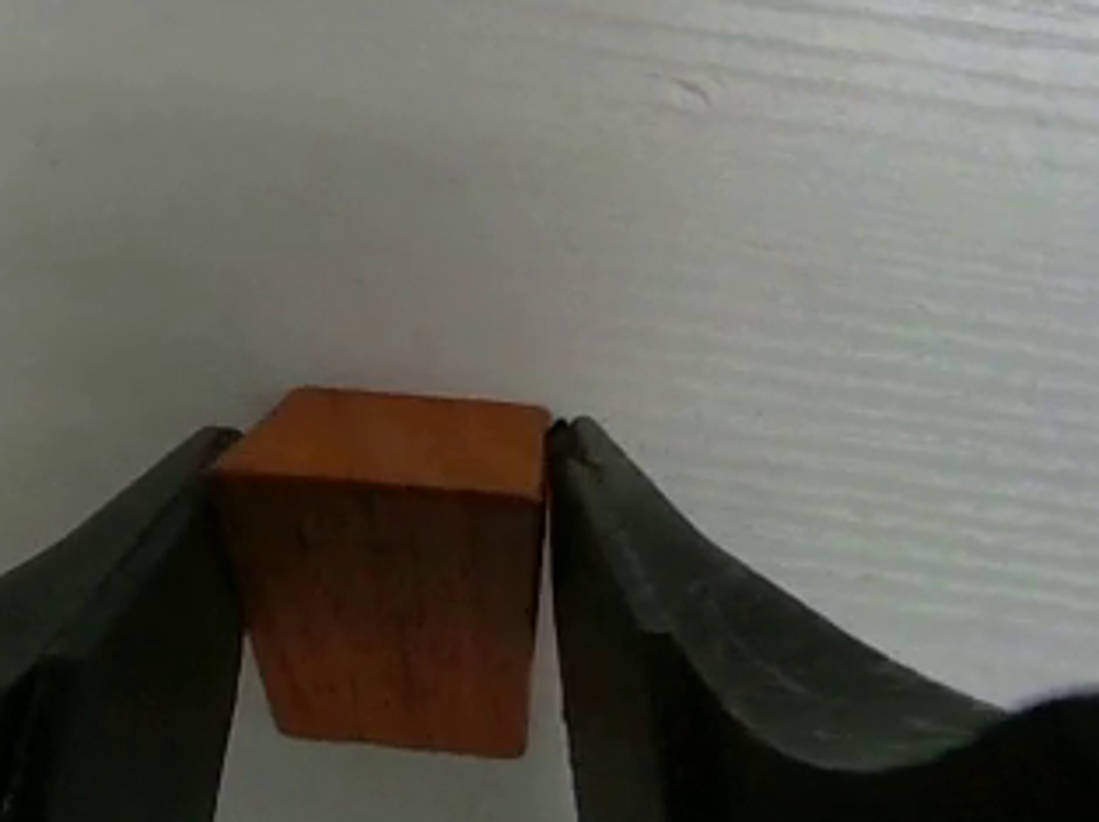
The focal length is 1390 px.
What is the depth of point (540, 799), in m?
0.162
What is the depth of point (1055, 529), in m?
0.154
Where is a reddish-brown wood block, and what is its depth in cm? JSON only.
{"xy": [383, 568], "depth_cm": 13.3}
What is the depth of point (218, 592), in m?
0.125
